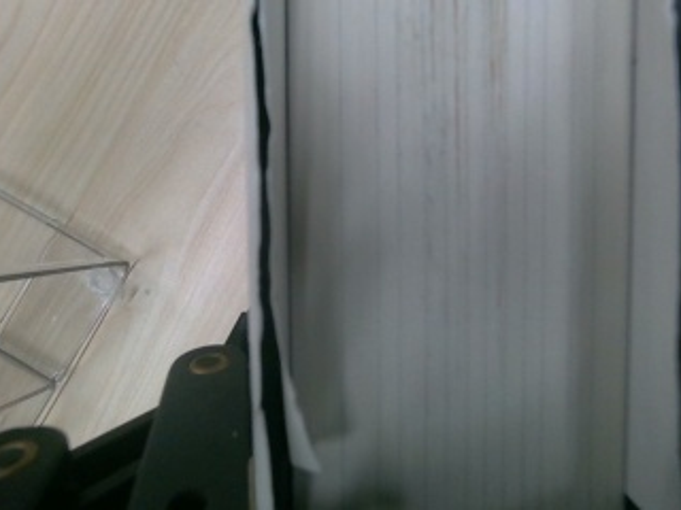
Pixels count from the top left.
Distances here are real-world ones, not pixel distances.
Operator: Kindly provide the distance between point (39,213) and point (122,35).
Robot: about 11 cm
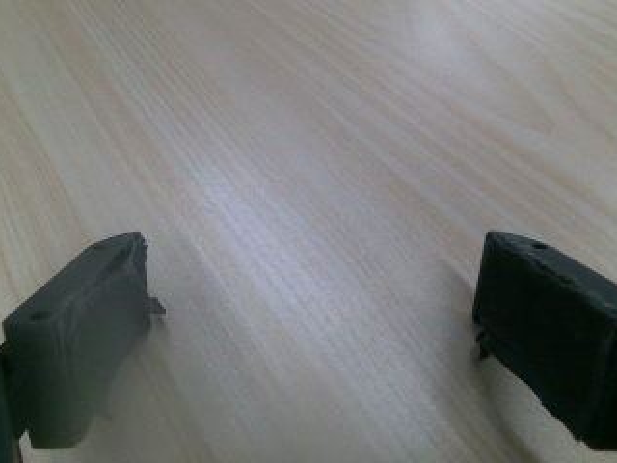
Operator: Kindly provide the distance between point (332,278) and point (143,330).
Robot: about 5 cm
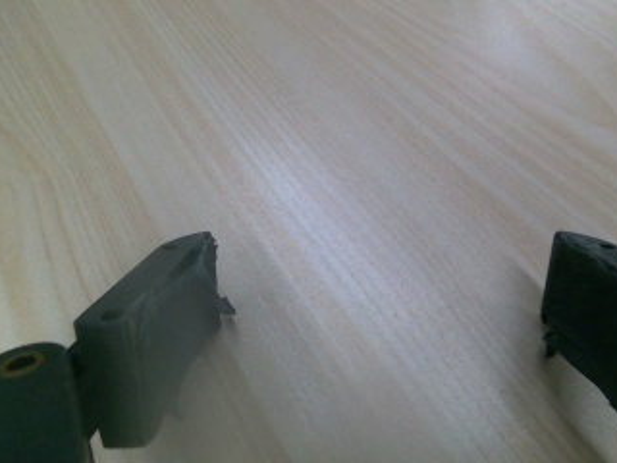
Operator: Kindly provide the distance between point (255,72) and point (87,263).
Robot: about 8 cm
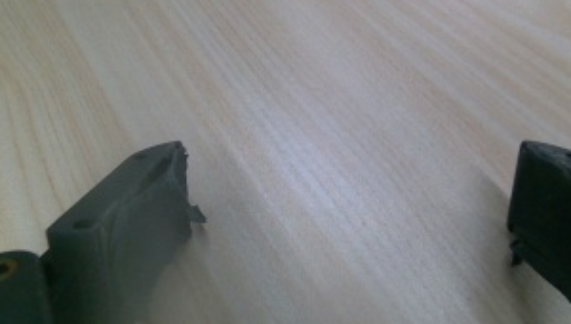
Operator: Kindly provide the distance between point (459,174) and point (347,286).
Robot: about 4 cm
